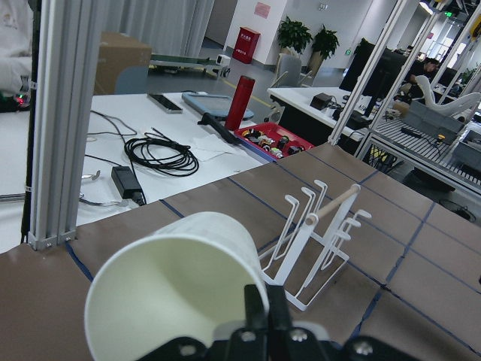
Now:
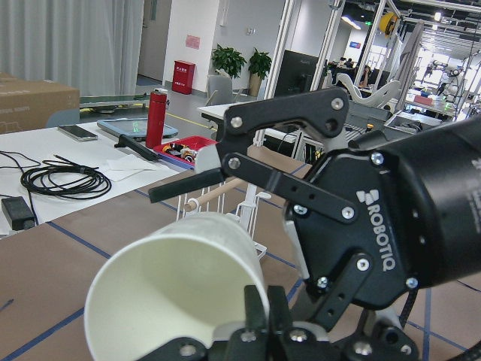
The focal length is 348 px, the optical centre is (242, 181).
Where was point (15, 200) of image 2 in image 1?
[124, 169]
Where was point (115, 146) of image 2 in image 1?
[198, 123]
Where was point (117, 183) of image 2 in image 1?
[203, 163]
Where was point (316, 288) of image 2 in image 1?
moved
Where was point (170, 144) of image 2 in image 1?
[249, 129]
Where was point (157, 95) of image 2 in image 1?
[245, 79]
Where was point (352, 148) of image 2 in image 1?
moved
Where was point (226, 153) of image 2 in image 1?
moved
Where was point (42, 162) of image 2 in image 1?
[140, 132]
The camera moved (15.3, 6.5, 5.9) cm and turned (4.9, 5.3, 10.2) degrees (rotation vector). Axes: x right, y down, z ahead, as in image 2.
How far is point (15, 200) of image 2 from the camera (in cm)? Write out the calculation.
Match in image 1: (124, 169)
Lens distortion: small
Corrected for the turn = (124, 169) rotated by (-4.9, -5.3, -10.2) degrees = (89, 224)
Shift in x = 89 - 15 = 74 px
Pixels from centre = 89 - 242 = -153 px
Depth = (focal length · move right - pixels from centre · move ahead) / shift = (348 · 15.3 - (-153) · 5.9) / 74 = (5324.4 - (-902.7)) / 74 = 6227.1 / 74 = 84.2 cm
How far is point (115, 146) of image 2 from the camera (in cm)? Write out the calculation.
Match in image 1: (198, 123)
Lens distortion: small
Corrected for the turn = (198, 123) rotated by (-4.9, -5.3, -10.2) degrees = (158, 164)
Shift in x = 158 - 115 = 43 px
Pixels from centre = 158 - 242 = -84 px
Depth = (focal length · move right - pixels from centre · move ahead) / shift = (348 · 15.3 - (-84) · 5.9) / 43 = (5324.4 - (-495.6)) / 43 = 5820 / 43 = 135.3 cm
